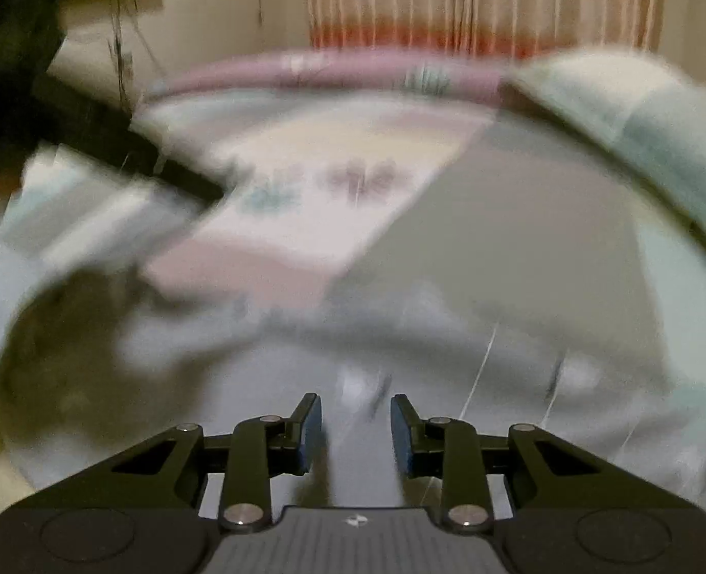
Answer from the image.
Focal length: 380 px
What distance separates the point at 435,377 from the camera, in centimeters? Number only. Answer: 19.0
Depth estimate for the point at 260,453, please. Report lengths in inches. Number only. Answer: 3.0
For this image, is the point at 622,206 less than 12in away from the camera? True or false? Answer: false
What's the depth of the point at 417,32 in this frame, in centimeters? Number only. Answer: 202.8
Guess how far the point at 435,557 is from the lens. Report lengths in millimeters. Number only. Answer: 43
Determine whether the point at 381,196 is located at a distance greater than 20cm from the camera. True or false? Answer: true
